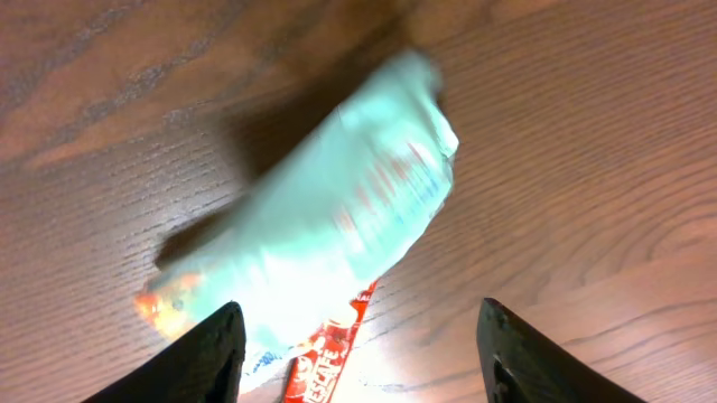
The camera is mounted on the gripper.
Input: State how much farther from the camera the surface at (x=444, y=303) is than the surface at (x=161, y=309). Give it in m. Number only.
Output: 0.056
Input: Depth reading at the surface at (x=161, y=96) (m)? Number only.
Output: 0.157
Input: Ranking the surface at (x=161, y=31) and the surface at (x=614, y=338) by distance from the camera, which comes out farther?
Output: surface at (x=614, y=338)
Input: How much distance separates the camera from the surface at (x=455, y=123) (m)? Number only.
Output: 0.186
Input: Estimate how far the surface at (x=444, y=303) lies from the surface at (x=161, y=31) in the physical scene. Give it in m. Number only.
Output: 0.207
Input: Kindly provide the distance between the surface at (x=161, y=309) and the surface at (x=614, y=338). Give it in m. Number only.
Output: 0.307
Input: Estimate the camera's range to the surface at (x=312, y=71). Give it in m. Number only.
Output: 0.164
